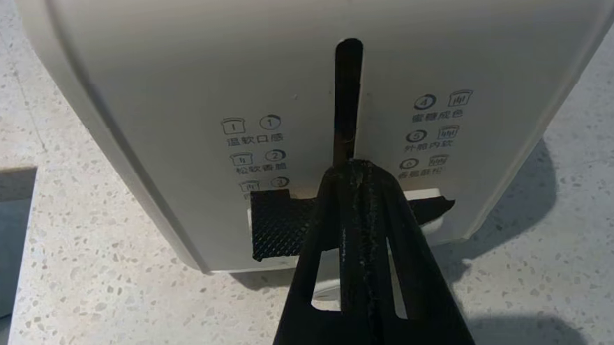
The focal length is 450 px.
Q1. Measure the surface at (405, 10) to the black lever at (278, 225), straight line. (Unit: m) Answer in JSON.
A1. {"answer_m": 0.074}

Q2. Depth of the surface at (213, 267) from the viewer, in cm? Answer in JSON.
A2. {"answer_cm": 18.3}

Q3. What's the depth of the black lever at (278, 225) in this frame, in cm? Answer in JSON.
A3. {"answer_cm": 14.0}

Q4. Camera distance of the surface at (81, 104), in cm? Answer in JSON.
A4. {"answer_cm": 10.3}

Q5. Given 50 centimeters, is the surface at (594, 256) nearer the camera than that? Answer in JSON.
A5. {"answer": true}

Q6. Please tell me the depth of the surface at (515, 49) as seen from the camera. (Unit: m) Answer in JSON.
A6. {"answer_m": 0.104}

